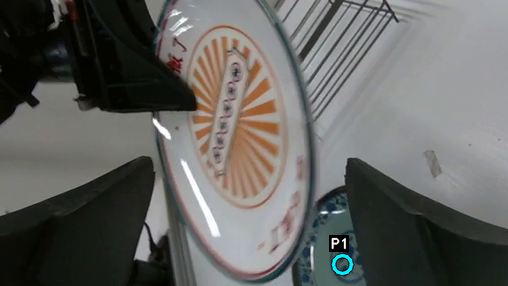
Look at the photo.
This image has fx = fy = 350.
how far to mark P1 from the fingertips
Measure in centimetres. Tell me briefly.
approx 27.2 cm
